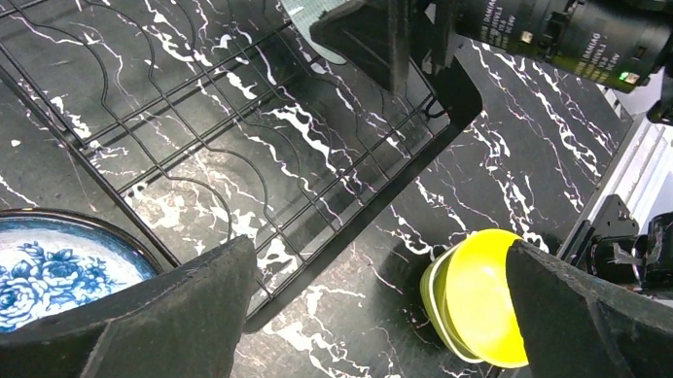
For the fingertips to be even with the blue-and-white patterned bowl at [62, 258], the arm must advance 3.3 centimetres.
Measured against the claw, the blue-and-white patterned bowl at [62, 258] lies left.
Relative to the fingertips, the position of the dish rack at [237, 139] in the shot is higher.
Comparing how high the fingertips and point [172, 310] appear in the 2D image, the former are higher.
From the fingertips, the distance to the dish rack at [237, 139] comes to 23.3 centimetres.
